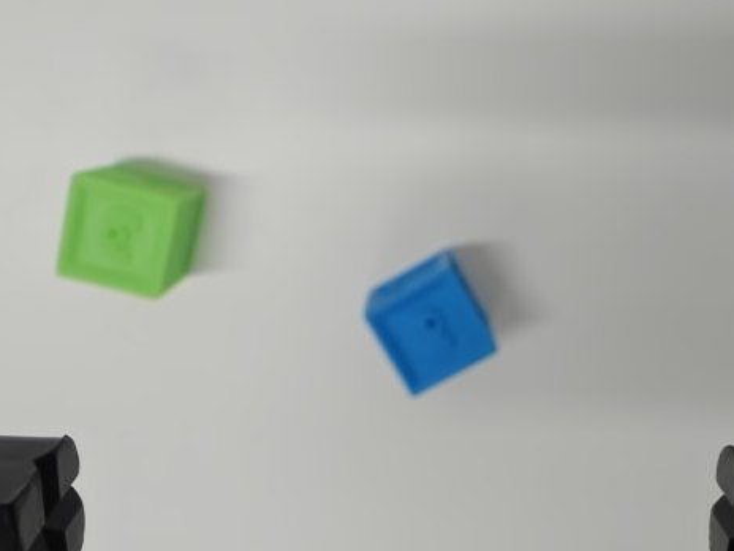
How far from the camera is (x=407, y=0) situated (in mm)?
434

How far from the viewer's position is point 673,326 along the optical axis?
0.458m

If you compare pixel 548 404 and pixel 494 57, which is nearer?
pixel 494 57

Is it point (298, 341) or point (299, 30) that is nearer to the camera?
point (299, 30)

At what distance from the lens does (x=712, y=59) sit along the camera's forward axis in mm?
426

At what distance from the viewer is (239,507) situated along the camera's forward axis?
0.506 meters

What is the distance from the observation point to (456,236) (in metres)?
0.458

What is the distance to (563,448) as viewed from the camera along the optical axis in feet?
1.574

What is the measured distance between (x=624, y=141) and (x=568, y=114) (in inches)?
1.36

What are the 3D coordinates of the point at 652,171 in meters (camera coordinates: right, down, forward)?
(0.160, -0.058, 0.441)

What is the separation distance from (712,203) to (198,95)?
0.295m

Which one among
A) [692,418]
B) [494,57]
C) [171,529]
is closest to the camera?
[494,57]

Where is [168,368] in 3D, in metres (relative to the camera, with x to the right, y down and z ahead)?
(-0.118, 0.055, 0.491)

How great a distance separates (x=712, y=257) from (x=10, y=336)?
41.4 cm

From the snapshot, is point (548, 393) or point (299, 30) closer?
point (299, 30)

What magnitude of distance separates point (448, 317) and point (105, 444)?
9.19 inches

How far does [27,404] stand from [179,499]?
0.108m

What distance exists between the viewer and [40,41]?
456mm

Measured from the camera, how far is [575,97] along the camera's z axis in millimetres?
436

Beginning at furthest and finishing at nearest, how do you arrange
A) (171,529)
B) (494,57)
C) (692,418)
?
(171,529)
(692,418)
(494,57)

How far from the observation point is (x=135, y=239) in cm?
42.6

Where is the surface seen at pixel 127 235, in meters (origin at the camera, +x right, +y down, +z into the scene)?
(-0.124, -0.021, 0.426)

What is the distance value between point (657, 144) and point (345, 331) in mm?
208
